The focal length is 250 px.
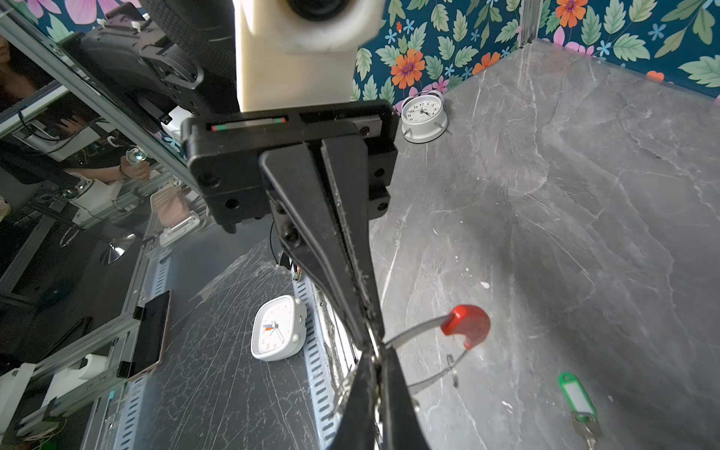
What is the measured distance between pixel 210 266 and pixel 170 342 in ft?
0.53

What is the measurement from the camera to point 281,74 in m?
0.11

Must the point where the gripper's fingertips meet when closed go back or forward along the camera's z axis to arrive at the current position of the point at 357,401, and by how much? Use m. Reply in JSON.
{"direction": "back", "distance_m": 0.027}

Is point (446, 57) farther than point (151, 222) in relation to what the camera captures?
No

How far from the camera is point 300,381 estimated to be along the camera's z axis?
40.7 centimetres

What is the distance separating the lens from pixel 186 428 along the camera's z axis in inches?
16.70

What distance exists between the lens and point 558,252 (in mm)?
396

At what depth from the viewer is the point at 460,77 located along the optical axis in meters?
0.79

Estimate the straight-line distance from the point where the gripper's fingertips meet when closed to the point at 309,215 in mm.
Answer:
57

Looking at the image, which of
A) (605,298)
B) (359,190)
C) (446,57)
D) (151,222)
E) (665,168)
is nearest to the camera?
(359,190)

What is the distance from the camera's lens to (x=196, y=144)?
0.324 ft

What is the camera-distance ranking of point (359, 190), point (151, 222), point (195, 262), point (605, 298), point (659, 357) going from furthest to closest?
point (151, 222)
point (195, 262)
point (605, 298)
point (659, 357)
point (359, 190)

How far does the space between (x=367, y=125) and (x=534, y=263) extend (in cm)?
38.1

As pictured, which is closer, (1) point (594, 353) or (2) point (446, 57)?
(1) point (594, 353)

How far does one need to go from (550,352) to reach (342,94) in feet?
1.28

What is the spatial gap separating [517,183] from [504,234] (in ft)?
0.36

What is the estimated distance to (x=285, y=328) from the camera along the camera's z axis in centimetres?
42.2

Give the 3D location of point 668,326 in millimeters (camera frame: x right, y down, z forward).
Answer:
(358, 127, 310)

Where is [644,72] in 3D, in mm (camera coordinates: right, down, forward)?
(582, -296, 550)

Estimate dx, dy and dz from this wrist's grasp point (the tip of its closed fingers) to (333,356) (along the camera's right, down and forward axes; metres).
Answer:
(-0.070, 0.162, 0.317)

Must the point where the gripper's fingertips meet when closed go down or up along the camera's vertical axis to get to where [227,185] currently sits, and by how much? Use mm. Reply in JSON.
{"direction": "up", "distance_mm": 63}

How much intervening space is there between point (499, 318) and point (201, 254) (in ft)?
2.28

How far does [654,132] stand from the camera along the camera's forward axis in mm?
455

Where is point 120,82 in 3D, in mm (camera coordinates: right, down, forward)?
(-250, -122, 245)

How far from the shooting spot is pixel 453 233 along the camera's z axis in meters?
0.47

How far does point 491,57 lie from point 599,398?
83.1 centimetres

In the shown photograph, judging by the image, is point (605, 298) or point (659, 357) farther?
point (605, 298)
